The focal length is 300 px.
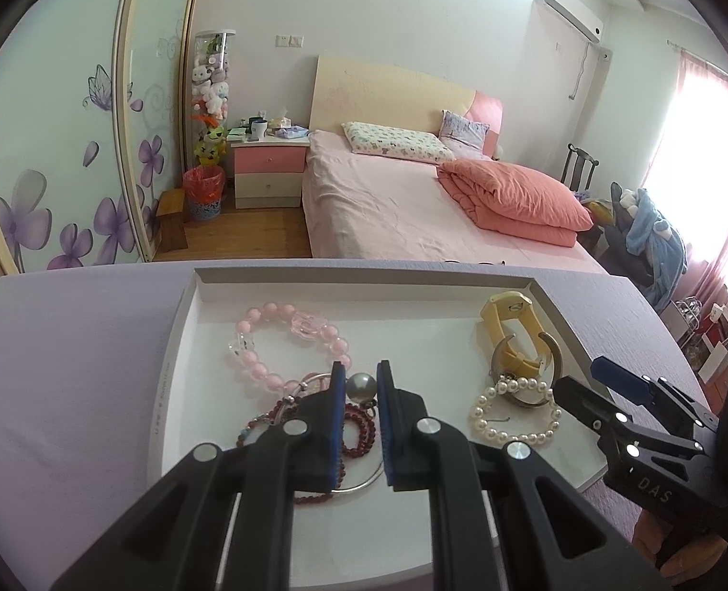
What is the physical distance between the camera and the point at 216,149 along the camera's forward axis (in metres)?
1.504

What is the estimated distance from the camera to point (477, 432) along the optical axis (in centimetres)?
17.8

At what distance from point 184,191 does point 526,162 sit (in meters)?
2.851

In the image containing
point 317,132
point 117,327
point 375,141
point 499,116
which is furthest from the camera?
point 499,116

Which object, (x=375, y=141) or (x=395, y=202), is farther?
(x=375, y=141)

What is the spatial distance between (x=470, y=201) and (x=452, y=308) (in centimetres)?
113.8

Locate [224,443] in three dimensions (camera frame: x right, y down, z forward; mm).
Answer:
(-82, 86, 142)

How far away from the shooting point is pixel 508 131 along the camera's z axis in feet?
6.773

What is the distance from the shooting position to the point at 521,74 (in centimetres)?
168.0

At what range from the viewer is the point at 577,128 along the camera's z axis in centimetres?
209.4

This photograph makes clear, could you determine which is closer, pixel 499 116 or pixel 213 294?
pixel 213 294

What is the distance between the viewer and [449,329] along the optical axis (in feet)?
0.805

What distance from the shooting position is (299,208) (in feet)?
5.962

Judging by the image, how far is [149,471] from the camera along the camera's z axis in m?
0.093

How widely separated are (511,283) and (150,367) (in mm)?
334

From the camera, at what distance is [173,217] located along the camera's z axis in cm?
123.6

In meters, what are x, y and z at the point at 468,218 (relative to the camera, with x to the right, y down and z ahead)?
(0.453, -0.333, 1.187)

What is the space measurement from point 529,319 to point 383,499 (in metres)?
0.196

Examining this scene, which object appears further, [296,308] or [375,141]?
[375,141]

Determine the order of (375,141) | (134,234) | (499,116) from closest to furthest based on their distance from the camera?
1. (134,234)
2. (375,141)
3. (499,116)

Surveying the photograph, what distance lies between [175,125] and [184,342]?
194.8cm

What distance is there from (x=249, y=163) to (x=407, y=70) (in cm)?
123.8

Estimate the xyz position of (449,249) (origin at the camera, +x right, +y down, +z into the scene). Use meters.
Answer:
(0.285, -0.154, 0.951)
